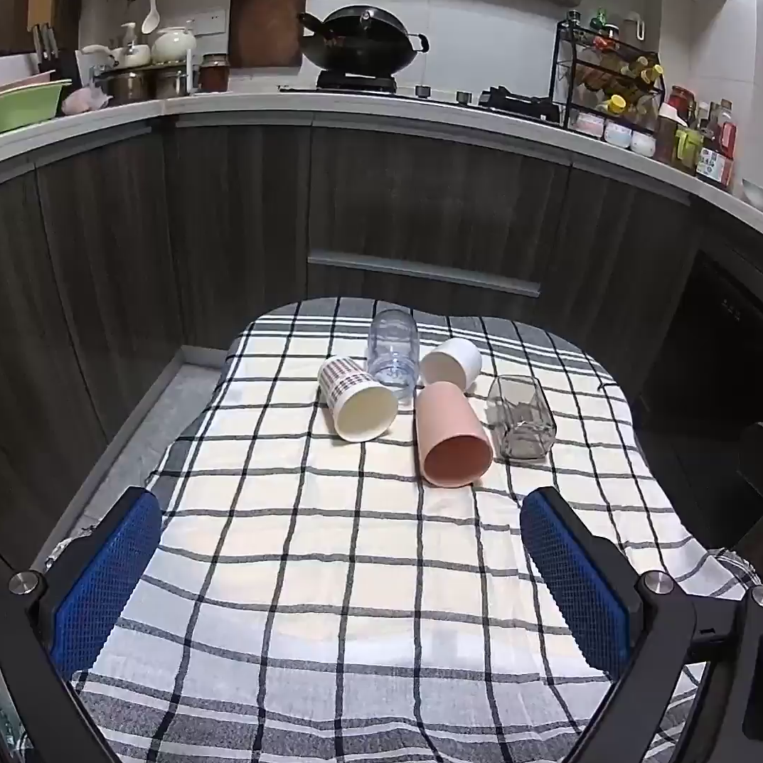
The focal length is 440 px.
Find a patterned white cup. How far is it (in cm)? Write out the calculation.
Pixel: (357, 400)
Endpoints: (331, 425), (371, 377)
Apparent size = sqrt((371 - 331)^2 + (425 - 377)^2) = 62 px
Physical size: about 6.6 cm
Distance = focal length * physical size / apparent size = 440 * 6.6 / 62 = 46.8 cm
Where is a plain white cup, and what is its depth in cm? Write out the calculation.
Pixel: (453, 361)
Endpoints: (421, 356), (480, 369)
Apparent size = sqrt((480 - 421)^2 + (369 - 356)^2) = 60 px
Physical size: about 7.8 cm
Distance = focal length * physical size / apparent size = 440 * 7.8 / 60 = 57.2 cm
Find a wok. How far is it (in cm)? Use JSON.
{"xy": [364, 45], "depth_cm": 88.7}
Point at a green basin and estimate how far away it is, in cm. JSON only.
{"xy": [12, 109], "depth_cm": 66.4}
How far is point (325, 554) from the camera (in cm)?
36.7
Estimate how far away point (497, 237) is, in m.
0.963
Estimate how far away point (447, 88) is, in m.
1.229
